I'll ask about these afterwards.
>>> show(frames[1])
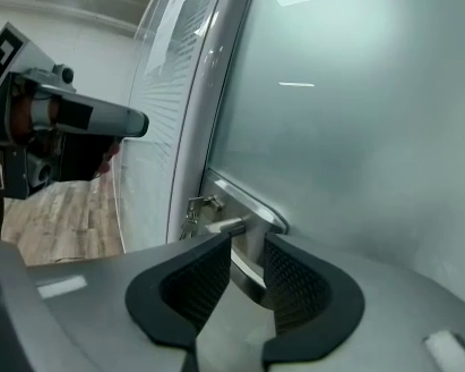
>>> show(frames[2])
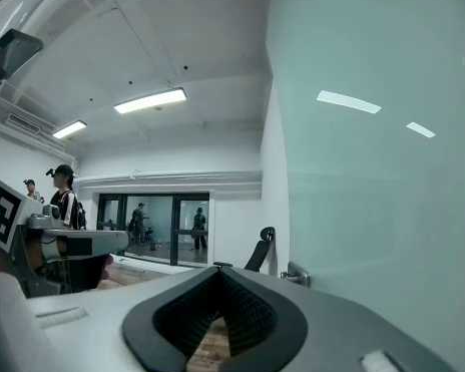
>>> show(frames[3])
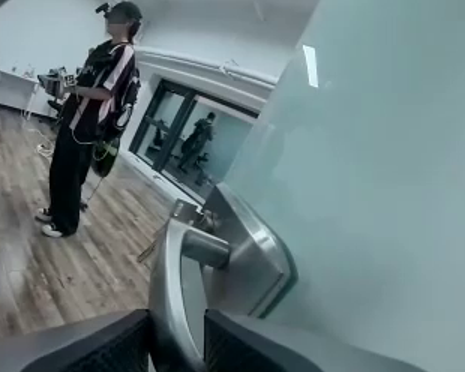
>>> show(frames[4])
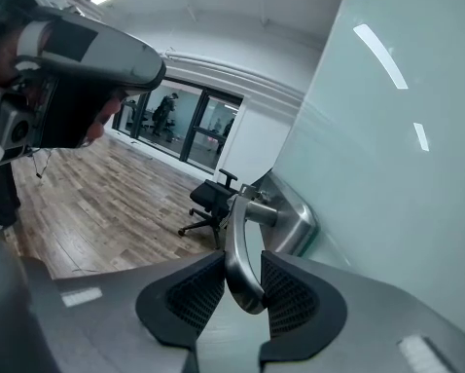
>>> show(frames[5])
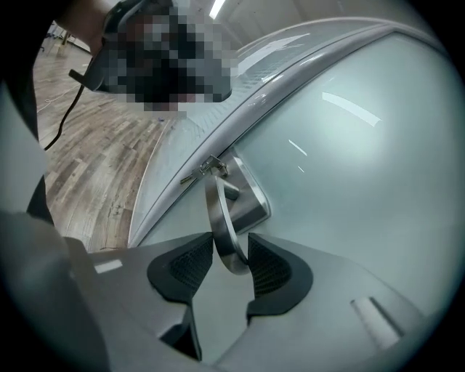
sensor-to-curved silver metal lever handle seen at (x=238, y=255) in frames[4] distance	0.097 m
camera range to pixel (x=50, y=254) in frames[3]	1.108 m
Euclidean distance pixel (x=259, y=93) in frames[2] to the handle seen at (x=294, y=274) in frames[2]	2.906 m
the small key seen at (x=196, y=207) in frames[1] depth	0.265 m
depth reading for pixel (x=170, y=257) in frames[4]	1.120 m
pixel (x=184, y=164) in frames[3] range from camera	3.698 m
